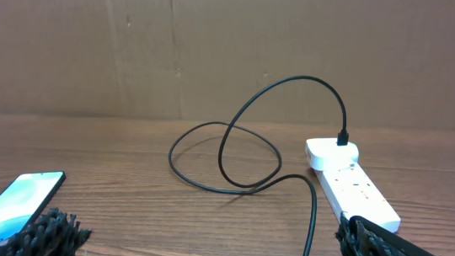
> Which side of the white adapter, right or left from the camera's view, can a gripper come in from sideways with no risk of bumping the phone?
right
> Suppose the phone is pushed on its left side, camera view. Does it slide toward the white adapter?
yes
